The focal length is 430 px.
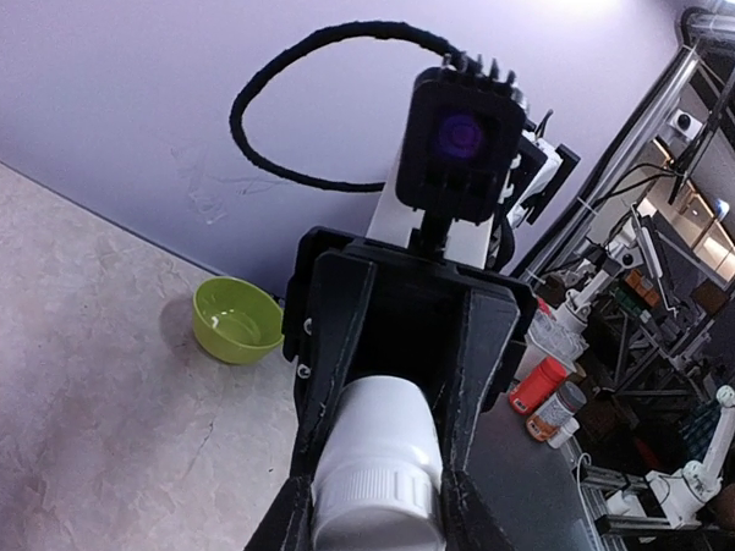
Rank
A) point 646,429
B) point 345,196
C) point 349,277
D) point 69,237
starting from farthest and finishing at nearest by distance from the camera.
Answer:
1. point 646,429
2. point 345,196
3. point 69,237
4. point 349,277

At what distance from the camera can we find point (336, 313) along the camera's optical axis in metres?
0.133

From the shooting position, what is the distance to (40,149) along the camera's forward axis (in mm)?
531

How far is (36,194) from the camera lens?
461mm

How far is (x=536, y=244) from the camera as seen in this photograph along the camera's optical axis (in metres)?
0.674

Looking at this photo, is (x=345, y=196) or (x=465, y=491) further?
(x=345, y=196)

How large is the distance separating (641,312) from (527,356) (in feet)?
10.656

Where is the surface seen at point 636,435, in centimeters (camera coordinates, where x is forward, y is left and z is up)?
(216.4, -164.4, -97.6)

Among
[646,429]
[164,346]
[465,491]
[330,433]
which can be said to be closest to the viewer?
[465,491]

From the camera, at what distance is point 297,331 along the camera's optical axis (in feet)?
0.567

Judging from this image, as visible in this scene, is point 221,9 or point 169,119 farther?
point 169,119

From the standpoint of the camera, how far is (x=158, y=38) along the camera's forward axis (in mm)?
481

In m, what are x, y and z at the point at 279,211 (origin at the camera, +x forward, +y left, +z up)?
(0.623, 0.129, 0.093)

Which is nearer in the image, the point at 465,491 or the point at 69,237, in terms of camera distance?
the point at 465,491

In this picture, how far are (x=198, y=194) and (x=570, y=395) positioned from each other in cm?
66.3

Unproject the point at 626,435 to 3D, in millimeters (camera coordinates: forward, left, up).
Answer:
(2267, -1639, -1010)

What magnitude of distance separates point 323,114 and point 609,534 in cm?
78.0

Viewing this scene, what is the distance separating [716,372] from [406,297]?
3.570 metres

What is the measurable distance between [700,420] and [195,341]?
287.9 cm

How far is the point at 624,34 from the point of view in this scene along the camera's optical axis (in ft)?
1.643

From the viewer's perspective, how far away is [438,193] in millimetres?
137

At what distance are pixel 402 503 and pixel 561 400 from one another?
67.1 centimetres

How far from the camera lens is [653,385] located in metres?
2.885
